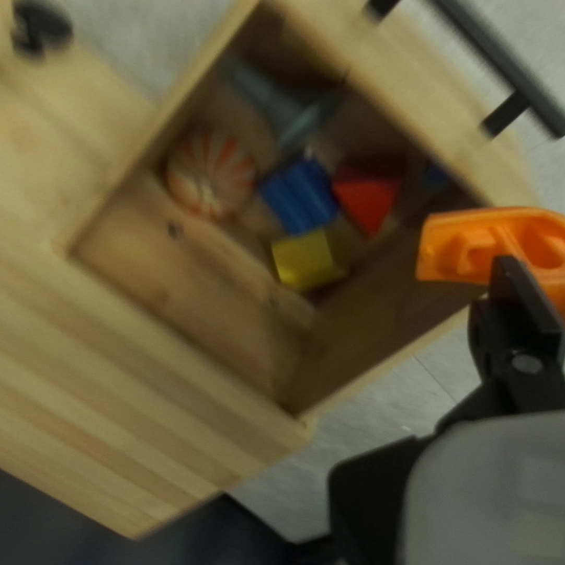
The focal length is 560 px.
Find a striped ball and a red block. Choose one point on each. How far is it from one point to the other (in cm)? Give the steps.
Striped ball: at (210, 174), depth ≈ 34.4 cm
Red block: at (368, 192), depth ≈ 32.4 cm
Offset in the image plane ≈ 9.8 cm
Depth offset = 34.4 − 32.4 = 2.0 cm
Straight-line distance = √(offset in the image plane² + depth offset²) = √(9.8² + 2.0²) = 10.0 cm
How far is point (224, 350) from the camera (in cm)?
29.8
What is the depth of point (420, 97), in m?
0.23
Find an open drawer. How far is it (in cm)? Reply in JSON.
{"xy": [341, 366], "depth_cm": 30.7}
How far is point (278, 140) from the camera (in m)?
0.33
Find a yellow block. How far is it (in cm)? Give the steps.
Pixel: (307, 261)
Edge pixels: (277, 272), (333, 250)
Span in pixels = √((333 − 277)² + (272 − 250)²) = 60 px
Real span ≈ 4.0 cm
Depth = focal length × real span ÷ span in pixels = 560 × 4.0 ÷ 60 = 37.3 cm
